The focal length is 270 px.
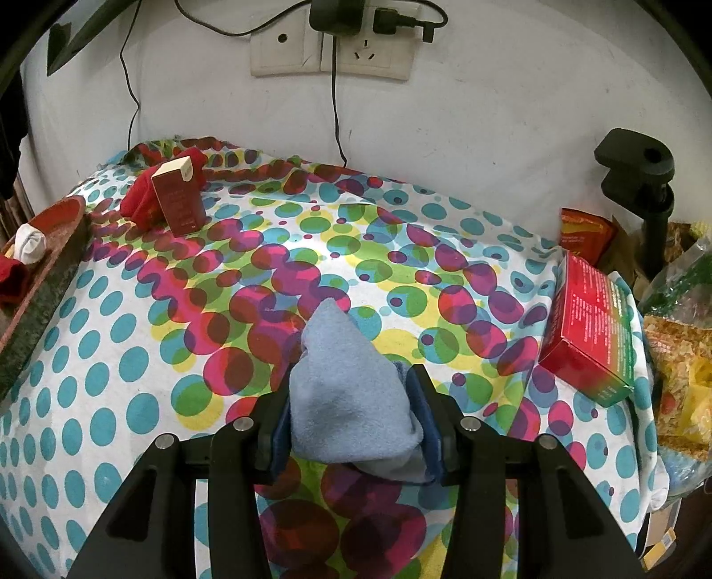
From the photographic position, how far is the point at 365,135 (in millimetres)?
238

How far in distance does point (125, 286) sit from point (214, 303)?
3.65 inches

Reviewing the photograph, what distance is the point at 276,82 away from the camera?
212 millimetres

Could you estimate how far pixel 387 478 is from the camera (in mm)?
96

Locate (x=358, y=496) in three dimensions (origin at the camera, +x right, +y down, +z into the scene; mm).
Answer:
(1, 82, 96)

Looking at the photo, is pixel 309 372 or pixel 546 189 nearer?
pixel 309 372

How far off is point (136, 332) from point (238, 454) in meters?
0.14

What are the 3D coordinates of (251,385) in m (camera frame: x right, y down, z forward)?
(-0.052, 0.041, 0.125)

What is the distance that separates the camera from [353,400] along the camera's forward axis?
78 mm

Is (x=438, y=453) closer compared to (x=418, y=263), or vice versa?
(x=438, y=453)

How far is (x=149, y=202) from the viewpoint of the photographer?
0.18 m

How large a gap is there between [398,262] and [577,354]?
13.5cm

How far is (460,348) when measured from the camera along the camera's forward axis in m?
0.15

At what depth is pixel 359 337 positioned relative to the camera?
9.0 centimetres

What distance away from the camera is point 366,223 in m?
0.21

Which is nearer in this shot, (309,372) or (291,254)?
(309,372)

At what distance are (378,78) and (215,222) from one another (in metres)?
0.20

